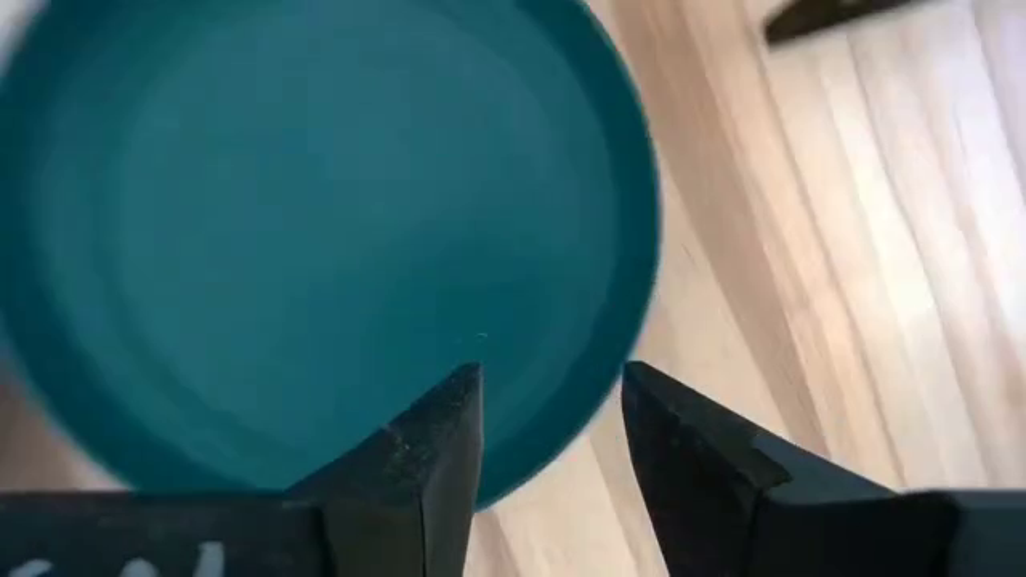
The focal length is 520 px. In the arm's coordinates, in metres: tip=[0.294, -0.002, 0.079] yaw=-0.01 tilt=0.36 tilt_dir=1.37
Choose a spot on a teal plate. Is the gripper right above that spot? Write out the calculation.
Teal plate: pixel (329, 199)
Where the gripper would land: (522, 342)
Gap right in the image ≈ -0.068 m
Gap up in the image ≈ 0.050 m
Image right, in the arm's axes = (cos(yaw), sin(yaw)) = (cos(-0.01), sin(-0.01)) = (1.000, -0.010)
Image up, in the arm's axes = (-sin(yaw), cos(yaw)) = (0.010, 1.000)
Move = gap right × image right + gap up × image up = -0.068 × (1.000, -0.010) + 0.050 × (0.010, 1.000) = (-0.068, 0.051) m
Target = tip + move = (0.294, -0.002) + (-0.068, 0.051) = (0.226, 0.049) m
Distance to move = √((-0.068)² + 0.051²) = 0.085 m
Lined up (within 0.02 m)? 0.085 ≥ 0.02, so no
